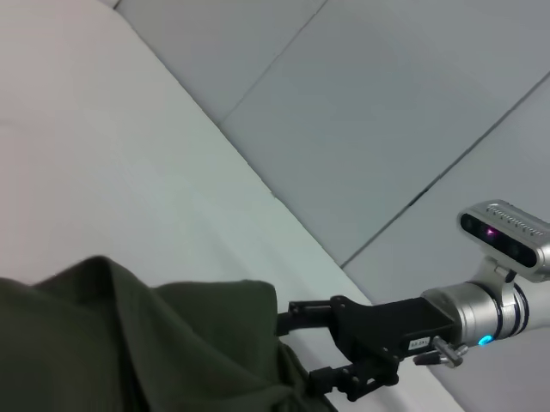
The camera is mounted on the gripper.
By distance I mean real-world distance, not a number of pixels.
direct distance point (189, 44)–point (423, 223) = 22 in
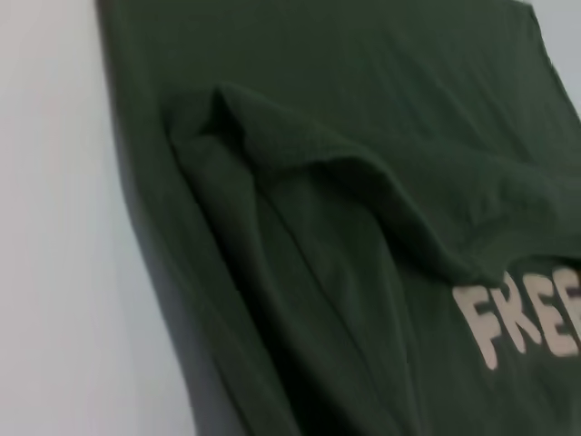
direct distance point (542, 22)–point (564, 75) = 3 in
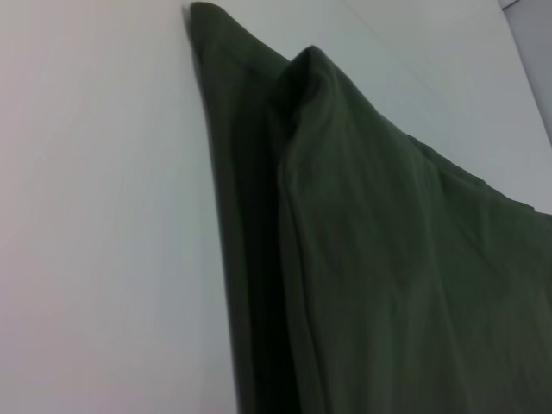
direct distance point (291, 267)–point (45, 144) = 4 in
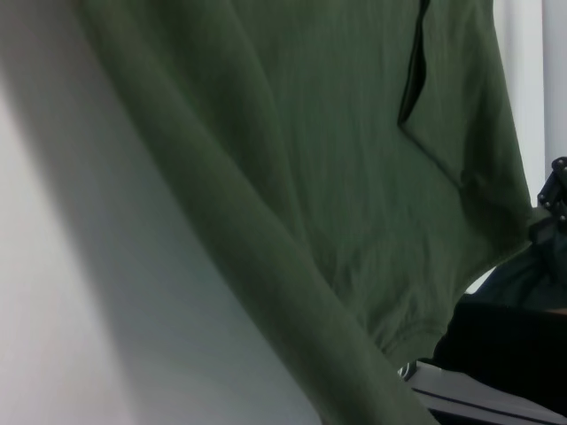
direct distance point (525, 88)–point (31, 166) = 27 in
